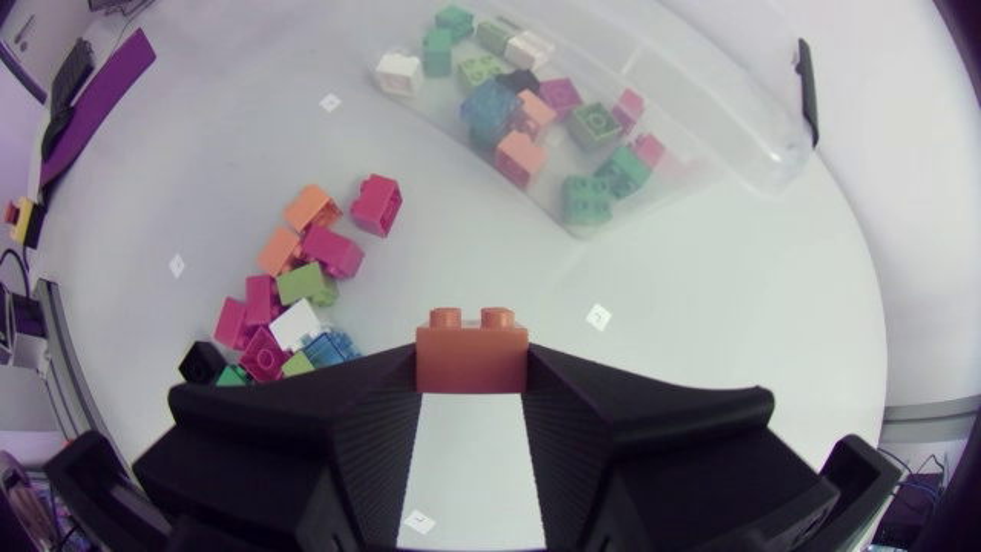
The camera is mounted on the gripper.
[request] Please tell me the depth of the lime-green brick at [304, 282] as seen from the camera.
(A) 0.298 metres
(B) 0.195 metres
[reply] (B)
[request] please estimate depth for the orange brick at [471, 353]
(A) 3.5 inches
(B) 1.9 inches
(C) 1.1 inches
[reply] (A)
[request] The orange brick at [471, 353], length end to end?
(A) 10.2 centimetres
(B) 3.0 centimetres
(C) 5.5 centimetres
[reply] (B)
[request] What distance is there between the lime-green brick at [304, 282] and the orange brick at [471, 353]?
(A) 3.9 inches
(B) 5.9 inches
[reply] (B)
